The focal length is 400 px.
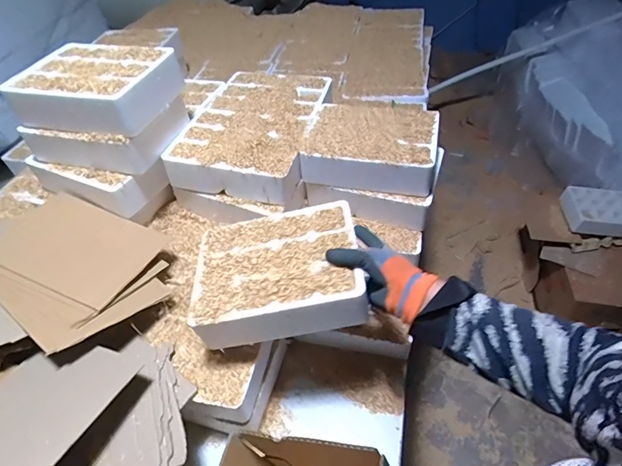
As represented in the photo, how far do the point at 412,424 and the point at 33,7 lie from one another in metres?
2.355

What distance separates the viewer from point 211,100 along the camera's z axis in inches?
34.18

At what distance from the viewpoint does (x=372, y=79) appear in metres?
1.184

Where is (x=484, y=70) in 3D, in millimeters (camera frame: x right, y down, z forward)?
(1089, -1022, 2495)

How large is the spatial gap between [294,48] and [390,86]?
479mm

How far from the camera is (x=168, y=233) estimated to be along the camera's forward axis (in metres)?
0.787

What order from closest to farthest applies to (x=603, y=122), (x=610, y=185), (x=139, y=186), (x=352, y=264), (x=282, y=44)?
(x=352, y=264), (x=139, y=186), (x=282, y=44), (x=610, y=185), (x=603, y=122)

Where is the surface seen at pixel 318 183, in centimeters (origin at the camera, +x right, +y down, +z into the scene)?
(1.5, -9.5, 75.7)

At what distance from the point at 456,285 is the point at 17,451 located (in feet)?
1.812

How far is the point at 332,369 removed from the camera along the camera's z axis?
747 mm

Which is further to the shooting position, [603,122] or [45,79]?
[603,122]

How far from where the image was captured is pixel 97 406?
1.745ft

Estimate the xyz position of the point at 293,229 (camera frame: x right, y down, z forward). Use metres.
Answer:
(-0.028, -0.005, 0.609)

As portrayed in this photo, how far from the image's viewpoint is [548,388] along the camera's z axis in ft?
1.357

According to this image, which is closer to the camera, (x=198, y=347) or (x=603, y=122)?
(x=198, y=347)

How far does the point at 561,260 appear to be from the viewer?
1.459m

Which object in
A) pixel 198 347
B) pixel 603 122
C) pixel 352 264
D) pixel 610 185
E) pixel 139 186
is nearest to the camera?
pixel 352 264

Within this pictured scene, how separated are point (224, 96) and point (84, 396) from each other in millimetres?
631

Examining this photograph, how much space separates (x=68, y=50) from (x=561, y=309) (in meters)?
1.851

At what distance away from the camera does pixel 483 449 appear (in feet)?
4.297

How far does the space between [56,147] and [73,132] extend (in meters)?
0.064

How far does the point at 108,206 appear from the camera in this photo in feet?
2.385

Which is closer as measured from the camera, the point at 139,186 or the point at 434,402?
the point at 139,186
